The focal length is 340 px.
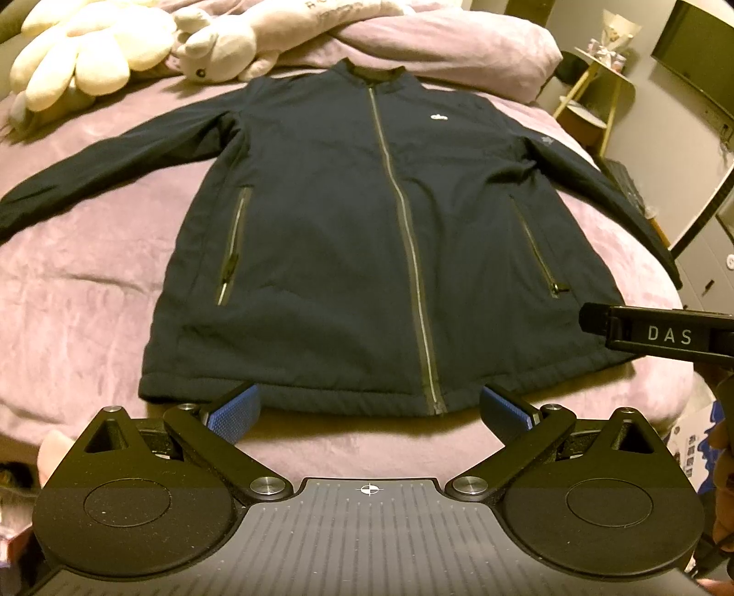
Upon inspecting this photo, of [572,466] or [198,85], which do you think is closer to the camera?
[572,466]

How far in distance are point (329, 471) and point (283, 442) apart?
4.2cm

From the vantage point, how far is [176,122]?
16.95 inches

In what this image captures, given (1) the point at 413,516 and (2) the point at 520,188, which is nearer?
(1) the point at 413,516

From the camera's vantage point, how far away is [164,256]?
1.028 feet

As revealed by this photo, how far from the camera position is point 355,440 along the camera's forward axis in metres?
0.262

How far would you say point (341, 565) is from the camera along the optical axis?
4.3 centimetres

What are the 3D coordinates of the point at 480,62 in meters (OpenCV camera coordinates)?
(0.275, -0.596, 0.661)

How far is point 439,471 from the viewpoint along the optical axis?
256 mm

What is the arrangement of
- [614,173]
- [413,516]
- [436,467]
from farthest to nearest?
[614,173], [436,467], [413,516]

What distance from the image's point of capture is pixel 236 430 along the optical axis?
0.345 ft

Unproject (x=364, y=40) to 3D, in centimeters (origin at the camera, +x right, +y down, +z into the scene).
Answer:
(-0.8, -63.2, 64.9)

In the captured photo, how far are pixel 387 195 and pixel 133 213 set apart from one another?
31.1 cm

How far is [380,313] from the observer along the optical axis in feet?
0.984

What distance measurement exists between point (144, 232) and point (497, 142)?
0.531 meters

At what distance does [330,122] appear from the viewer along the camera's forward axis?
48.4 cm

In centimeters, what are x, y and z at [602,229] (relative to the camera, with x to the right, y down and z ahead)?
(38.3, -12.4, 46.0)

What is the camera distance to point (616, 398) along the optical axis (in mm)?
312

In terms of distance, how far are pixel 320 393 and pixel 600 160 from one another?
235.5 cm

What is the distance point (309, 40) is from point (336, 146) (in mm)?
479

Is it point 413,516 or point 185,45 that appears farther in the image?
point 185,45

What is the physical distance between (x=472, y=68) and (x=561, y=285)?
643 millimetres

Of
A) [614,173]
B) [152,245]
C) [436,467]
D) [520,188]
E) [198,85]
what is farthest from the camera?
[614,173]
